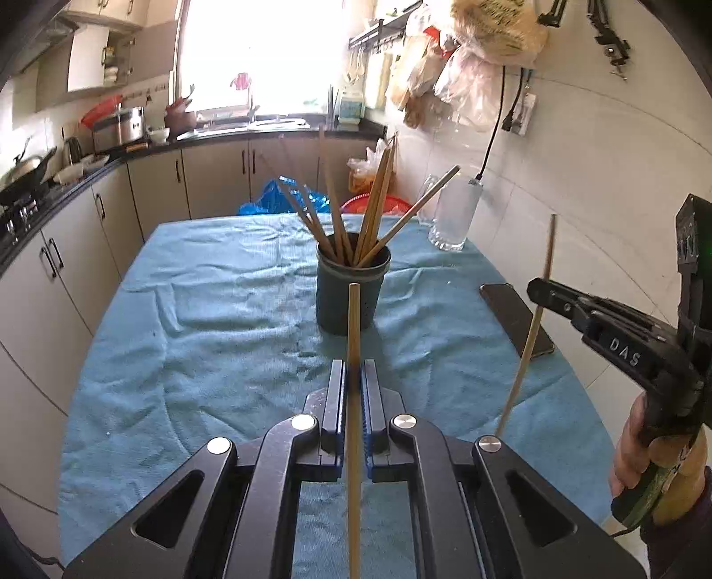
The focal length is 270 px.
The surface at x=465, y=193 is 12.7 cm above the work surface.
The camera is 25.6 cm above the work surface.
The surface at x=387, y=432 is 17.4 cm above the work surface.
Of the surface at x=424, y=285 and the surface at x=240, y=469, the surface at x=424, y=285 is lower.
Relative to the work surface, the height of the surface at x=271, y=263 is 0.0 cm.
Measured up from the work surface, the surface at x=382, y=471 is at 17.5 cm.
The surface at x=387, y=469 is 17.6 cm above the work surface.
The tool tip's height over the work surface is 14.5 cm.
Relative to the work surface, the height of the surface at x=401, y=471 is 17.5 cm.
